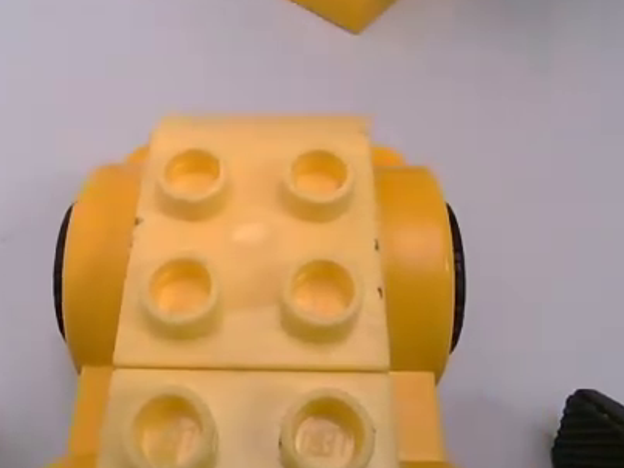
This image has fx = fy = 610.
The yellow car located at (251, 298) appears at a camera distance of 7.2 centimetres.
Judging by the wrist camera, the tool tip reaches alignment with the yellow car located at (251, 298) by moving up.
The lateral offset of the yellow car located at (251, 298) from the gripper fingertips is 0.2 centimetres left.
